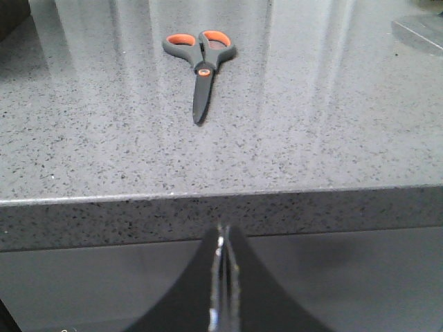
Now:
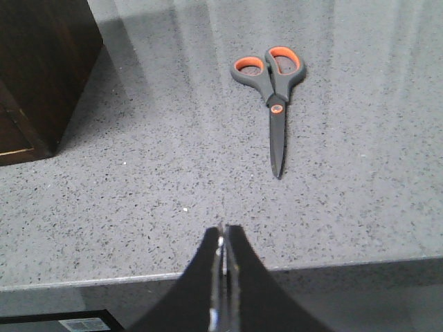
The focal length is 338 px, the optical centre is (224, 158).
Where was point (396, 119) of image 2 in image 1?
[314, 91]
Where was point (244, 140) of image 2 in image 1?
[168, 95]
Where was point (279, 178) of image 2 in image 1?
[199, 125]
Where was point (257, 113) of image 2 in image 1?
[185, 77]
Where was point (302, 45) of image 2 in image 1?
[235, 36]
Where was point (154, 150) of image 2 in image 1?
[66, 96]
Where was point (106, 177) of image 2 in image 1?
[4, 114]
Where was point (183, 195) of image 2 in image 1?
[92, 133]
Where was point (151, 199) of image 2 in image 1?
[53, 135]
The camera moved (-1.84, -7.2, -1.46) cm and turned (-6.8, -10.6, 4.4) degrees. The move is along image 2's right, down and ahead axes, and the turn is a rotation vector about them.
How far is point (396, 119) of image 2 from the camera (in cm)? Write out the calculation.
In image 1: (314, 91)
Lens distortion: small
Corrected for the turn = (314, 91) rotated by (6.8, 10.6, -4.4) degrees = (382, 32)
Disparity in y = 32 − 119 = -87 px
Pixels from centre = 32 − 158 = -126 px
Depth = (focal length × move down − pixels from centre × move ahead) ÷ disparity = (338 × (-7.2) − (-126) × (-1.46)) ÷ (-87) = (-2433.6 − 183.96) ÷ (-87) = -2617.56 ÷ (-87) = 30.1 cm
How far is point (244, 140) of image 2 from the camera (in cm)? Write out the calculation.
In image 1: (168, 95)
Lens distortion: small
Corrected for the turn = (168, 95) rotated by (6.8, 10.6, -4.4) degrees = (224, 56)
Disparity in y = 56 − 140 = -84 px
Pixels from centre = 56 − 158 = -102 px
Depth = (focal length × move down − pixels from centre × move ahead) ÷ disparity = (338 × (-7.2) − (-102) × (-1.46)) ÷ (-84) = (-2433.6 − 148.92) ÷ (-84) = -2582.52 ÷ (-84) = 30.7 cm
